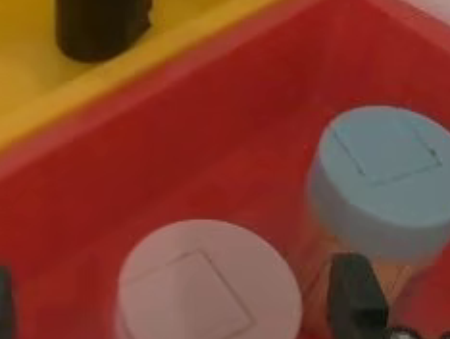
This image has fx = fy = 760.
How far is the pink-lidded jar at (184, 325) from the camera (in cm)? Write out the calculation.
Physical span ≈ 4.9 cm
Opposite edges: (116, 325), (300, 325)
Span in pixels = 300 - 116 = 184 px
Depth = focal length * physical span / span in pixels = 760 * 4.9 / 184 = 20.2 cm
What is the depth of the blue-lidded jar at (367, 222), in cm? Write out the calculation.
Physical span ≈ 4.4 cm
Opposite edges: (307, 202), (444, 248)
Span in pixels = sqrt((444 - 307)^2 + (248 - 202)^2) = 145 px
Depth = focal length * physical span / span in pixels = 760 * 4.4 / 145 = 23.1 cm
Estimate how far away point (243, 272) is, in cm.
21.0
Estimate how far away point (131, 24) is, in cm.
37.2
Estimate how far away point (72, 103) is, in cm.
27.0
